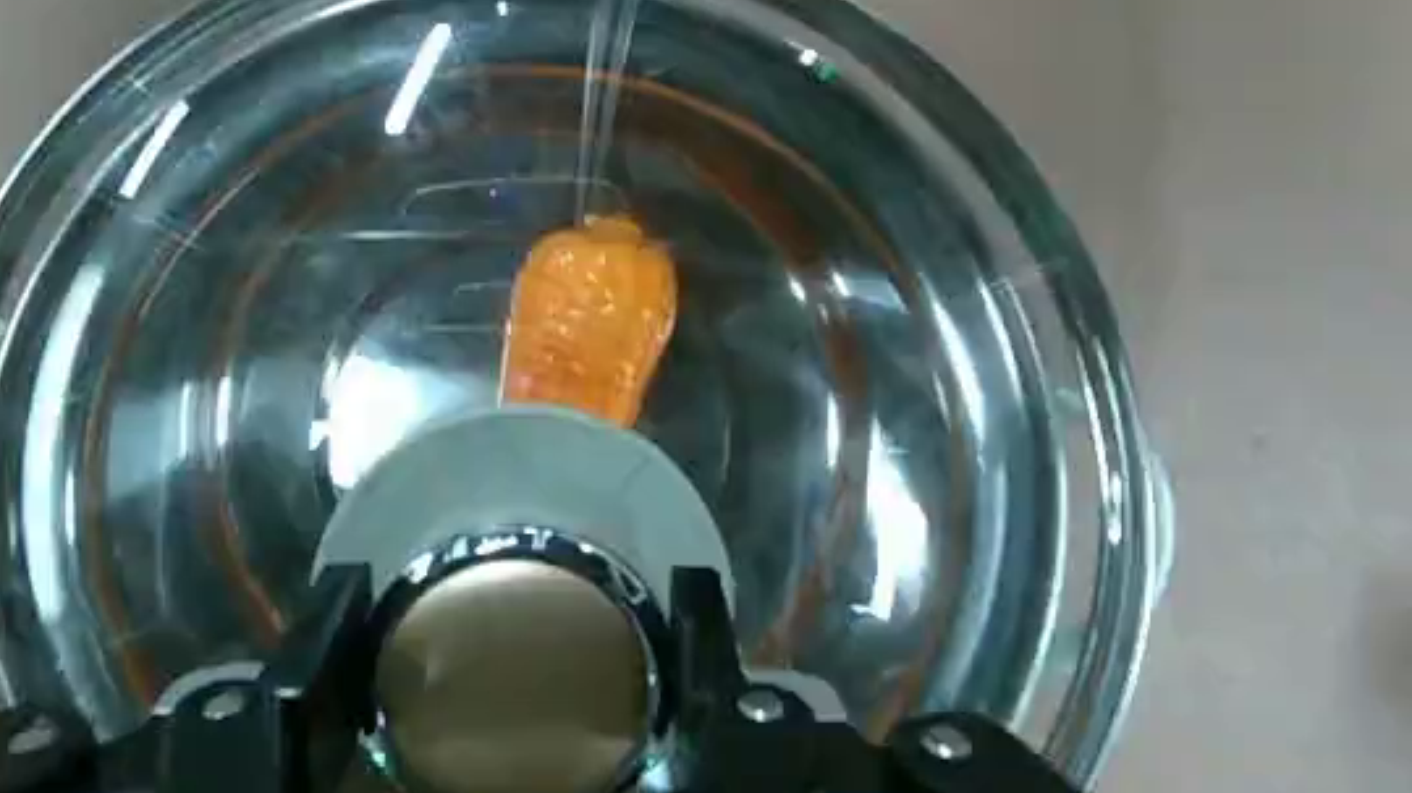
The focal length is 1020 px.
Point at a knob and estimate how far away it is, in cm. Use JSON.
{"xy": [512, 673], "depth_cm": 13.6}
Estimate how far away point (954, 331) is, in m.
0.23
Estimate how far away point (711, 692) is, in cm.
11.1
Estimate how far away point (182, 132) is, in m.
0.22
